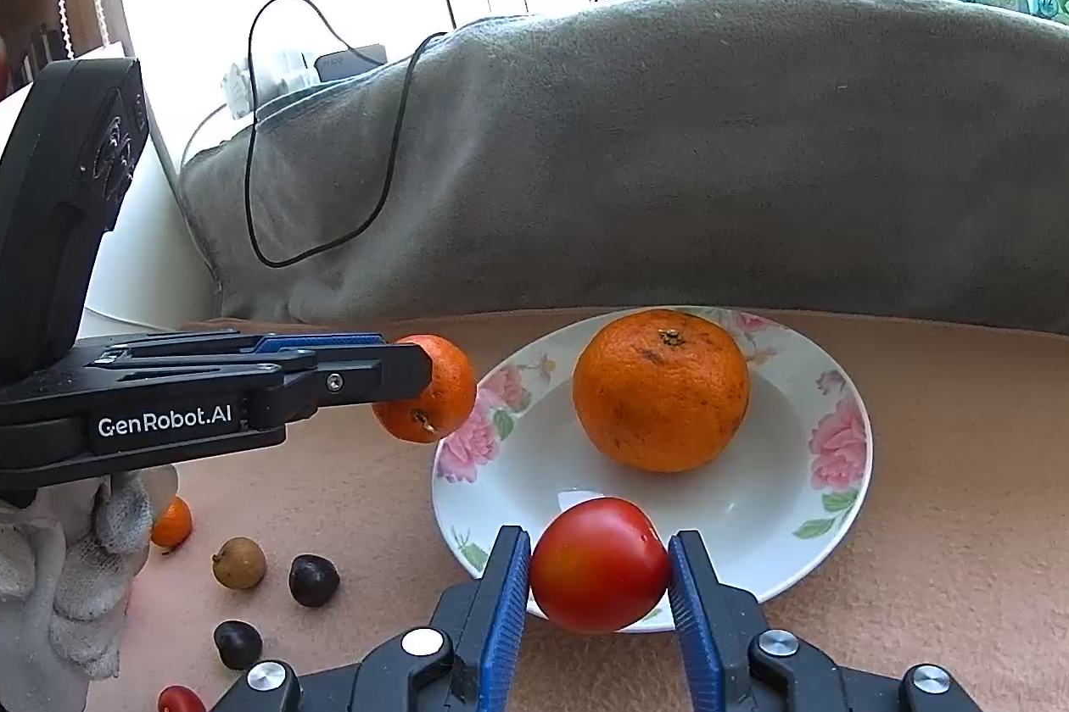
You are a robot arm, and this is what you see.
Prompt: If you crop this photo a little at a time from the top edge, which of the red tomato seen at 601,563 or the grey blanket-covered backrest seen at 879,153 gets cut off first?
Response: the grey blanket-covered backrest

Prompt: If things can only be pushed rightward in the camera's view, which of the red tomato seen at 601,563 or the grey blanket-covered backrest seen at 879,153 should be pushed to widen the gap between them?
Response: the grey blanket-covered backrest

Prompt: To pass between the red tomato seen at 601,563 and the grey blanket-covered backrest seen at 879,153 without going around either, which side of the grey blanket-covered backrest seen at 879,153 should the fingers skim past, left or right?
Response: left

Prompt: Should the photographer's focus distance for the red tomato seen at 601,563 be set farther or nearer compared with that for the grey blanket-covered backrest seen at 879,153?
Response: nearer

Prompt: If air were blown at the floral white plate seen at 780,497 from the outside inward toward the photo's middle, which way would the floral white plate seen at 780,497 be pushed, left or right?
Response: left

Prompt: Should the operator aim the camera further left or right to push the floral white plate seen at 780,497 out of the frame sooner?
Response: left

